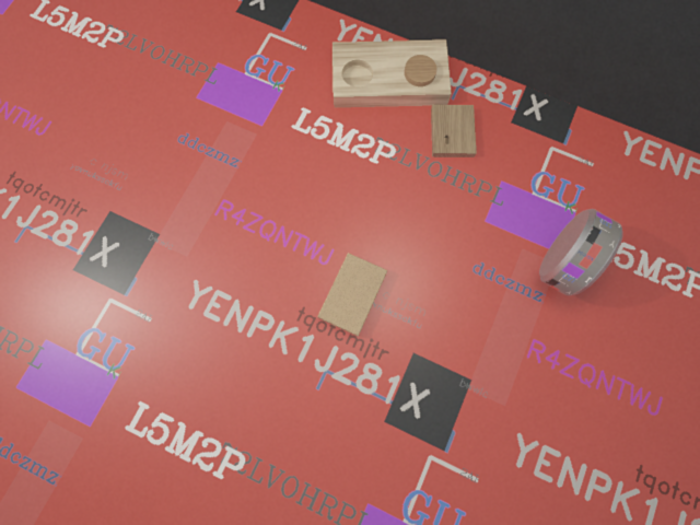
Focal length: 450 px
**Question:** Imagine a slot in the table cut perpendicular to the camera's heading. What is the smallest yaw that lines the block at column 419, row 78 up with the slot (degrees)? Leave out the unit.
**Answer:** 2

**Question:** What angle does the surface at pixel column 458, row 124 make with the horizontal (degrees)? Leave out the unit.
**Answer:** 0

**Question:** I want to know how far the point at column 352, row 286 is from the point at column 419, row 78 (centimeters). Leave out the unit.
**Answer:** 24.8

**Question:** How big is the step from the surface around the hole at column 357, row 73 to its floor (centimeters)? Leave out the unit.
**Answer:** 1.1

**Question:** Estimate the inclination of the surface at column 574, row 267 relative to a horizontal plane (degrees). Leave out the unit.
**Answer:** 46

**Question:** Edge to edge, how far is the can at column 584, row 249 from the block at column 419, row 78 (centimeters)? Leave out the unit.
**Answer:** 19.2

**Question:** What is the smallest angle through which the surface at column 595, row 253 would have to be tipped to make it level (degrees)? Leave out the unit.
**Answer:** 18

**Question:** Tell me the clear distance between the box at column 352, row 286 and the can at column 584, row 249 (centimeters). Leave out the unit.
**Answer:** 15.4

